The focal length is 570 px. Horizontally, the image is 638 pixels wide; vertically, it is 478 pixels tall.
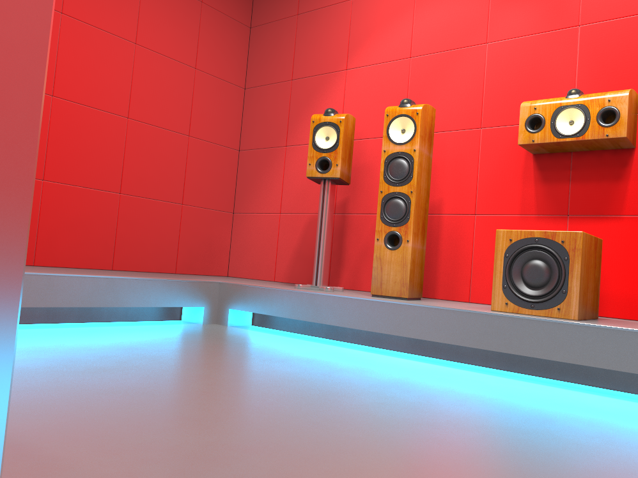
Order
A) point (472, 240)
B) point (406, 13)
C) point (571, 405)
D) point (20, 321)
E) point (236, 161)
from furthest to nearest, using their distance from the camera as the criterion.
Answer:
point (236, 161) > point (406, 13) > point (472, 240) > point (20, 321) > point (571, 405)

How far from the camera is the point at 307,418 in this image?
140cm

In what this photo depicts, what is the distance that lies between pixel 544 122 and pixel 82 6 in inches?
109

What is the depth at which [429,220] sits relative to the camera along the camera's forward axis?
3.39m

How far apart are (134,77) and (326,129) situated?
142 cm

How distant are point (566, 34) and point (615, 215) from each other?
3.30 ft

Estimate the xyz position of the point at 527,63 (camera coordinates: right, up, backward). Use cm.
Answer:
(114, 97, -311)

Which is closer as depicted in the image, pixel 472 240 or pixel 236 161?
pixel 472 240

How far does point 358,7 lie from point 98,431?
3.44 m

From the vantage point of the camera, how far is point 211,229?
430 centimetres

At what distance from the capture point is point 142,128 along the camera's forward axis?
3.80 meters

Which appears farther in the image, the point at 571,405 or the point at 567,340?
the point at 567,340

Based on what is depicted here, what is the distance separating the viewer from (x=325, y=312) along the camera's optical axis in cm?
282

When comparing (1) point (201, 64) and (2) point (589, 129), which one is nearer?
(2) point (589, 129)

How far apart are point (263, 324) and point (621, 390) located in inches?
75.0

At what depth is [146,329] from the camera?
2.82m

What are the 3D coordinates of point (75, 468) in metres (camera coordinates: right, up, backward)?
(-0.41, -0.39, -0.96)

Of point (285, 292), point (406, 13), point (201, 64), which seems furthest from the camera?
point (201, 64)

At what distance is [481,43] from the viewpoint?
329cm

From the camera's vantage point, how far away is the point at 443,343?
7.93ft

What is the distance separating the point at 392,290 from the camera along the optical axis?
2.88 m

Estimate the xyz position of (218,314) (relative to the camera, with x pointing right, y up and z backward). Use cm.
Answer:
(-58, -44, -330)

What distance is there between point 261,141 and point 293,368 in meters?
2.60
